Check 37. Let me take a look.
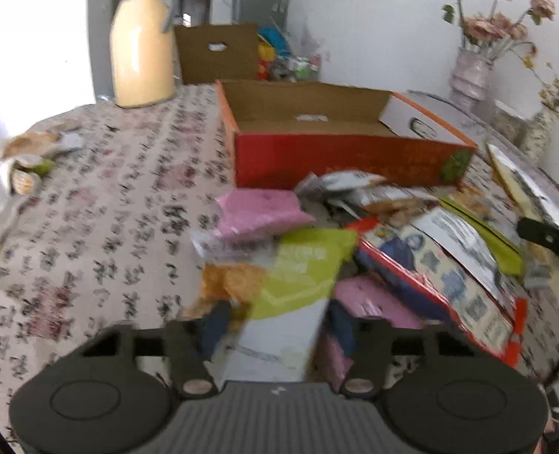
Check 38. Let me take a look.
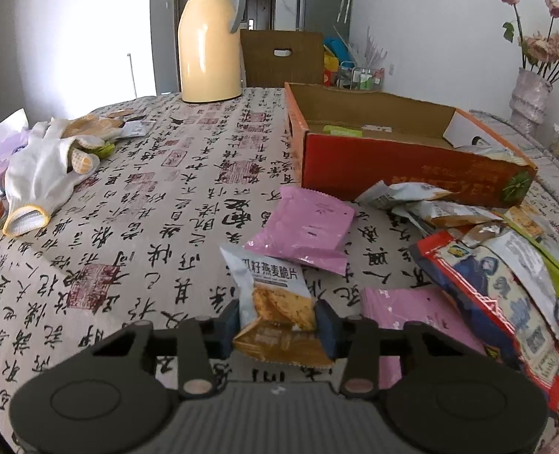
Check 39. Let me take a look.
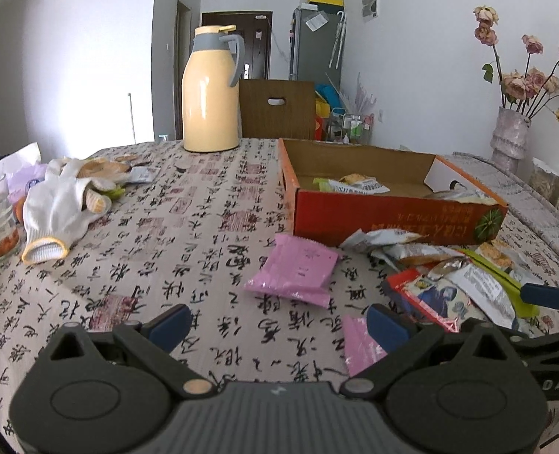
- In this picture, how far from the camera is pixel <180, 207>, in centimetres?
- 37.9 centimeters
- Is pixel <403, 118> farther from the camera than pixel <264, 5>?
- no
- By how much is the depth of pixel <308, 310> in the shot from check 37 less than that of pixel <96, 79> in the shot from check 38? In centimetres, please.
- 196.1 centimeters
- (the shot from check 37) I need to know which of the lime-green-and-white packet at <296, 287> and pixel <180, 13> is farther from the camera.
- pixel <180, 13>
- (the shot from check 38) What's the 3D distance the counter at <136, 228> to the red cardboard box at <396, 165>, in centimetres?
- 24.6 centimeters
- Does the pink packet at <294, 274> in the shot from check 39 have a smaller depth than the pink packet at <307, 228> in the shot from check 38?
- no
